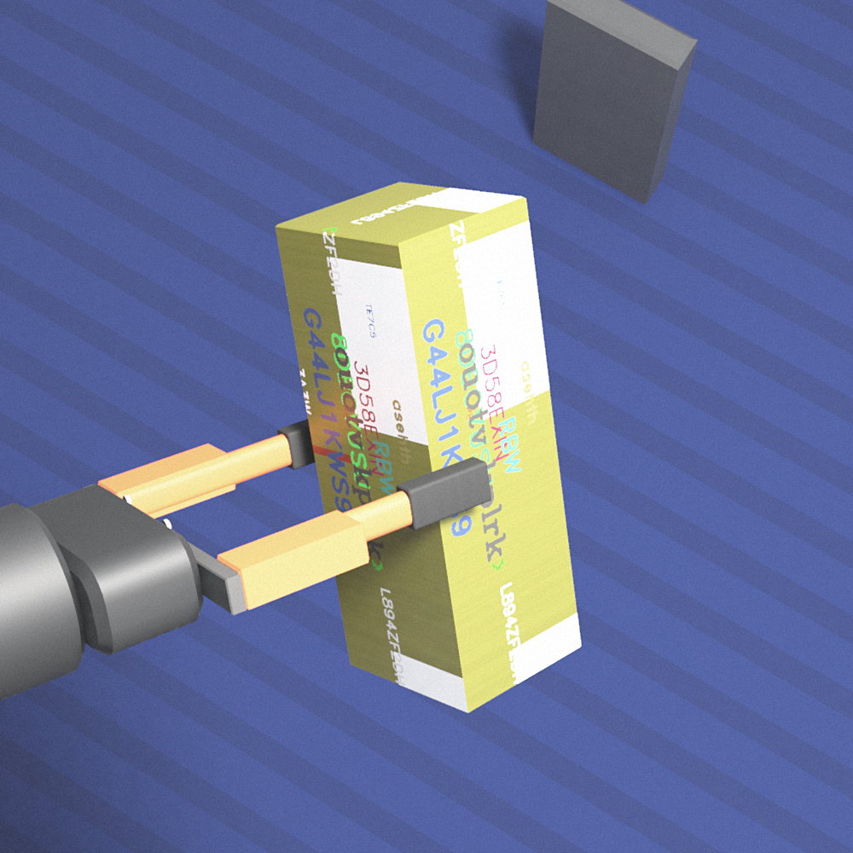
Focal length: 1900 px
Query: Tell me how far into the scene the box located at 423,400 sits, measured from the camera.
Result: approximately 0.696 m
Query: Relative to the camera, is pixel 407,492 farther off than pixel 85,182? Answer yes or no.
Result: no
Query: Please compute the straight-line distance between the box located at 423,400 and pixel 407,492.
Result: approximately 0.034 m
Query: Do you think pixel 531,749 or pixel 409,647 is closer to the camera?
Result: pixel 409,647
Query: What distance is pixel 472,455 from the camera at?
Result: approximately 0.718 m
